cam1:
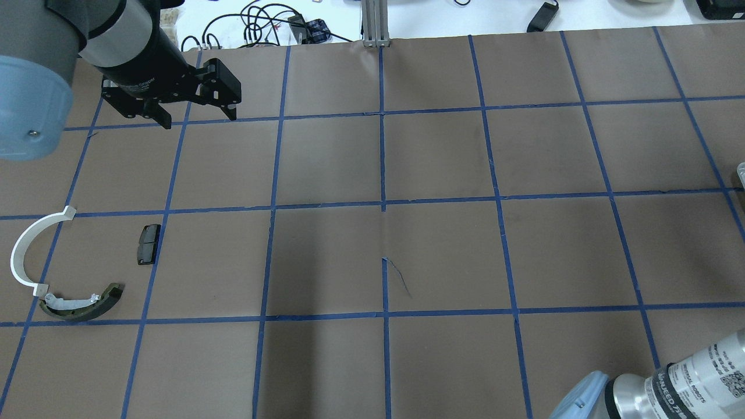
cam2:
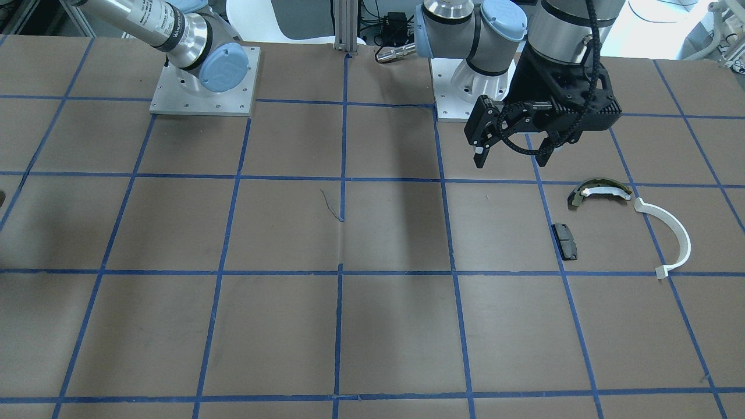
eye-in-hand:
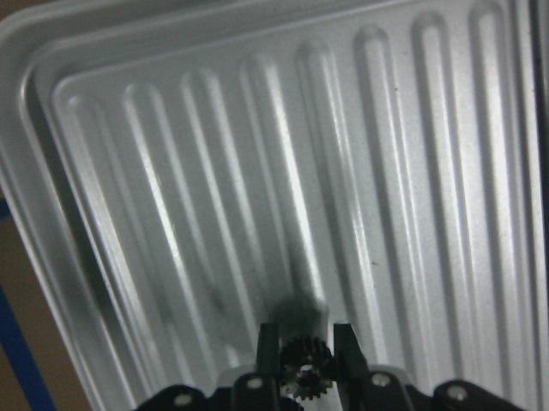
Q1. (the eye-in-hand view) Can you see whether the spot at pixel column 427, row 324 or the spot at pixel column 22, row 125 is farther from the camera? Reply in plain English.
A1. The spot at pixel column 427, row 324 lies farther out.

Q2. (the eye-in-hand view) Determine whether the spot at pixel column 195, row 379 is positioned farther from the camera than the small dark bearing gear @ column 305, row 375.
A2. Yes.

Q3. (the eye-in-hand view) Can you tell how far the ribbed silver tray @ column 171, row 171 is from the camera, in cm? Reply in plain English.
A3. About 14.4 centimeters.

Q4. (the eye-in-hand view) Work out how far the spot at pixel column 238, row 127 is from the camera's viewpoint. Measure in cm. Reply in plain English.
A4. Maybe 14.2 centimeters.

